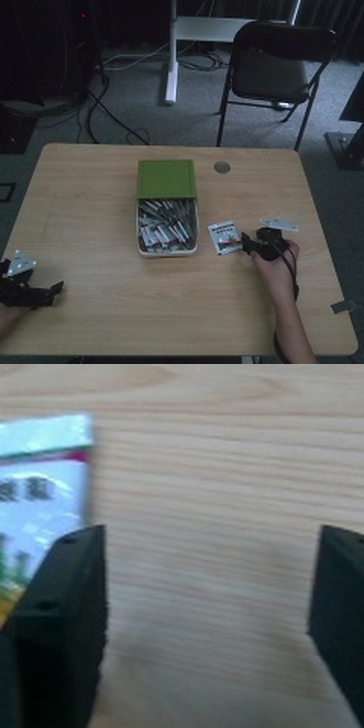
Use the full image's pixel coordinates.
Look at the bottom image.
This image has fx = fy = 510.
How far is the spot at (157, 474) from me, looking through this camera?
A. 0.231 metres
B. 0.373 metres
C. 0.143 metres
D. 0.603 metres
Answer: C
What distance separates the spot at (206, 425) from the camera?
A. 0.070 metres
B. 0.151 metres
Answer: B
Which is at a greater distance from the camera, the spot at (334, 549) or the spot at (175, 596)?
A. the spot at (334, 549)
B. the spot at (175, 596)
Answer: B
